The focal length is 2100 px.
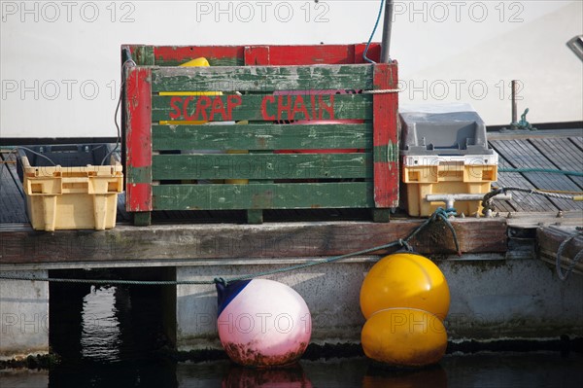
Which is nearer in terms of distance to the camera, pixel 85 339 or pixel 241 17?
pixel 85 339

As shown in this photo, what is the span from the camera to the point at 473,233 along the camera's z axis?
51.1 ft

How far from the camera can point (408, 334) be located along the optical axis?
14.3 meters

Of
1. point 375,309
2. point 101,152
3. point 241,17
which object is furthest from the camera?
point 241,17

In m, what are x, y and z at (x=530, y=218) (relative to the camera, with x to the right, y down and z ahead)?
(1.91, 0.19, 16.84)

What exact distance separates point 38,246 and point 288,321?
6.27 feet

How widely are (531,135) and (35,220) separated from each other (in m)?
7.70

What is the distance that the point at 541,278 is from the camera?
1592 centimetres

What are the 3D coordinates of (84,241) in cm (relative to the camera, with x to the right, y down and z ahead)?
(-148, 34, 1502)

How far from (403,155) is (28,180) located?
3.00 m

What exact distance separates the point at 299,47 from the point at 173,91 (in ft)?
9.15

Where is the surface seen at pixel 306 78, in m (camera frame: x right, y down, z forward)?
(0.11, -0.85, 15.45)

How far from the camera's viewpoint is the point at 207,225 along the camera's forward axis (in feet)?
51.0

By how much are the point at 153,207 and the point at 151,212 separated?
2.22ft

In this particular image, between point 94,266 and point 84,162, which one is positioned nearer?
point 94,266

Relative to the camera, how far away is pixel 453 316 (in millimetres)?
15703

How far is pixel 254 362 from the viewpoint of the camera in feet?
48.0

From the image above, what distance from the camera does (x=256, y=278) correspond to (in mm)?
15281

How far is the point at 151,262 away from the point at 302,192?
4.11ft

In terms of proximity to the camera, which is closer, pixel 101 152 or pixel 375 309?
pixel 375 309

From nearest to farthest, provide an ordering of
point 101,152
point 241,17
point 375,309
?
point 375,309
point 101,152
point 241,17

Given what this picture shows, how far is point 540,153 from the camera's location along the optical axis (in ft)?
66.0

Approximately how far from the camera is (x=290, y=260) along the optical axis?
15422 mm
